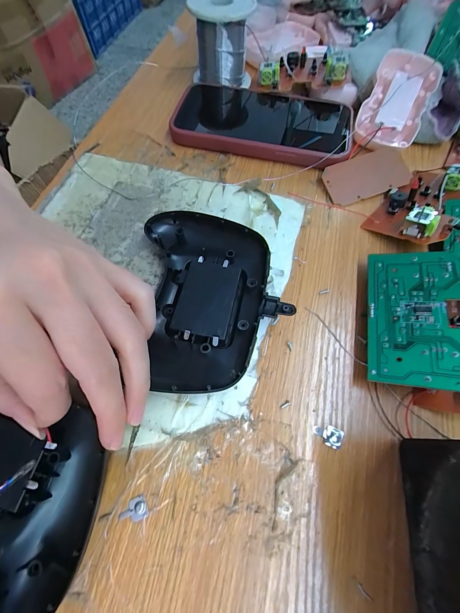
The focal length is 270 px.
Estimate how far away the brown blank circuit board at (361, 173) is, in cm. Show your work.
Edges: (326, 190), (404, 162)
Real size ≈ 7.2 cm
Size in the image = sqrt((404 - 326)^2 + (190 - 162)^2) = 83 px
Depth = focal length * real size / size in the image = 270 * 7.2 / 83 = 23.4 cm
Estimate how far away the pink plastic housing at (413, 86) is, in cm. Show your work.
Edges: (418, 53), (375, 148)
Real size ≈ 9.7 cm
Size in the image = sqrt((418 - 375)^2 + (148 - 53)^2) = 104 px
Depth = focal length * real size / size in the image = 270 * 9.7 / 104 = 25.2 cm
